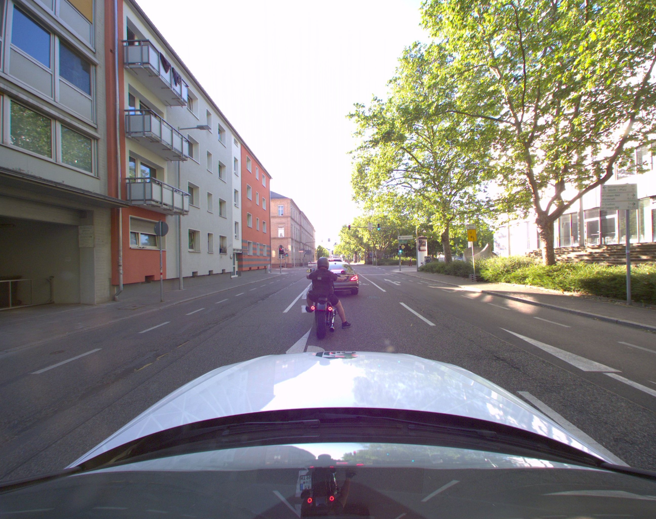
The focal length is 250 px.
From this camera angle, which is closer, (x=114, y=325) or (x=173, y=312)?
(x=114, y=325)

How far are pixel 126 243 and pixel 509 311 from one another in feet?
45.8

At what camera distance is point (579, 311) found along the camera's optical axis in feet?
22.6

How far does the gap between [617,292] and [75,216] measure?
1829 cm

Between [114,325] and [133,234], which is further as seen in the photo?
[133,234]

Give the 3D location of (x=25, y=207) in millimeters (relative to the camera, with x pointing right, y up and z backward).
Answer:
(-9196, 1482, -7340)

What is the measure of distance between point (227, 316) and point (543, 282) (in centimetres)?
1246

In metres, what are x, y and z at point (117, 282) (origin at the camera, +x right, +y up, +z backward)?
(-8.33, -0.93, -9.50)

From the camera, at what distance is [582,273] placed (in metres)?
9.09

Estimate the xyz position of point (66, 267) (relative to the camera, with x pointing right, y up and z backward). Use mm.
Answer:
(-9823, -350, -9066)

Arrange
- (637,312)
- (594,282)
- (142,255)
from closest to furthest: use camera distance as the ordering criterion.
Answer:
(637,312) → (594,282) → (142,255)

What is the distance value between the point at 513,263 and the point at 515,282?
1481 mm

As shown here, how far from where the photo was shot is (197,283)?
15.3m

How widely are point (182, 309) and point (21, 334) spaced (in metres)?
3.44

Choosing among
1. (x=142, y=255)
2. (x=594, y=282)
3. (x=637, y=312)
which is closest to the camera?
(x=637, y=312)

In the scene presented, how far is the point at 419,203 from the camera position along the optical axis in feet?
72.0

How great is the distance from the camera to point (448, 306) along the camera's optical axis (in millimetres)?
7773

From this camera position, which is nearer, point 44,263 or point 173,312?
point 173,312

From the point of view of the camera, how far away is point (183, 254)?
45.0 feet

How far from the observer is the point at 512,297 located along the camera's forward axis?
9.48 m

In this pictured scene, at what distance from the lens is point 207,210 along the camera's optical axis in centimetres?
1647

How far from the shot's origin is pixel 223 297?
1121 cm

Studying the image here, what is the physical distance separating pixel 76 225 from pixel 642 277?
1876cm
